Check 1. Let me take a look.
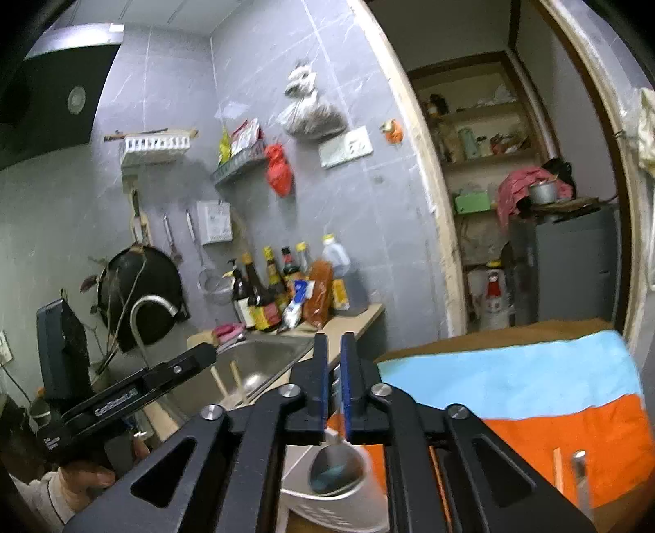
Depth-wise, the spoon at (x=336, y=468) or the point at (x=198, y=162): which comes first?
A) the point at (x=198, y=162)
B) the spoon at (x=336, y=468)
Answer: B
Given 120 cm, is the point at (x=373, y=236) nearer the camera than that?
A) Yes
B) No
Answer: A
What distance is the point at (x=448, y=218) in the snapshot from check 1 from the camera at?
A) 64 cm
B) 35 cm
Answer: A
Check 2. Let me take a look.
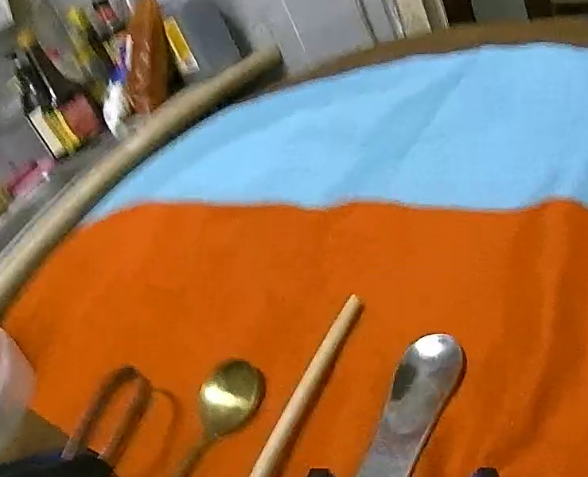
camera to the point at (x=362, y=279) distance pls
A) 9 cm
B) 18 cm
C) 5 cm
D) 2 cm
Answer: B
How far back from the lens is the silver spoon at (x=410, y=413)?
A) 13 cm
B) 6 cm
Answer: A
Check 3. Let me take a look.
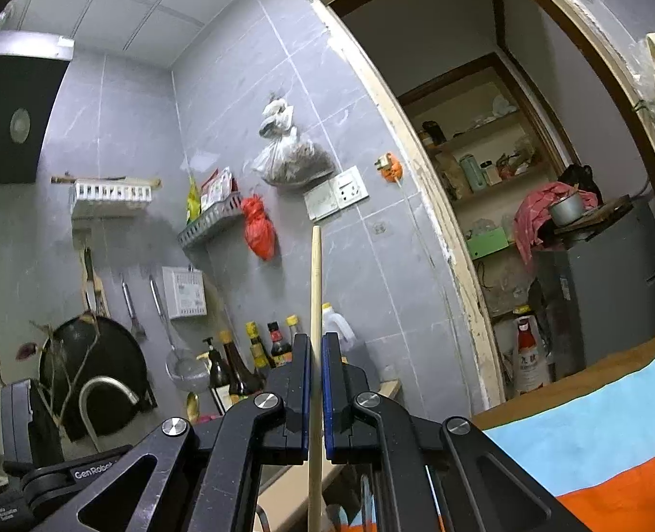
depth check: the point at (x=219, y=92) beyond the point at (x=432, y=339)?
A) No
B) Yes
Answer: B
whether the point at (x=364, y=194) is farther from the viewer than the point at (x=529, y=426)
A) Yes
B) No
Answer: A
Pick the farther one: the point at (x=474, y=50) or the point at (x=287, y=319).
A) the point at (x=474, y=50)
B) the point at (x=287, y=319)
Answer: A
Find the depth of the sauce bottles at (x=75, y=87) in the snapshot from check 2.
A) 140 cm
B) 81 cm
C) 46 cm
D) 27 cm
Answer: B
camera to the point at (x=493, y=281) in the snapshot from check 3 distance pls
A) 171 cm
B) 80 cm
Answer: A
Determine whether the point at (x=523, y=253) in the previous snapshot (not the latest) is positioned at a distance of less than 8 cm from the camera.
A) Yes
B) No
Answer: B
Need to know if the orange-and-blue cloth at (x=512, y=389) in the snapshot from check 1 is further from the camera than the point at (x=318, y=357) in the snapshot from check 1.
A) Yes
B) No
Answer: A
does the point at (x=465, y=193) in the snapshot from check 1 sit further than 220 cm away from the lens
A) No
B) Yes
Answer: A
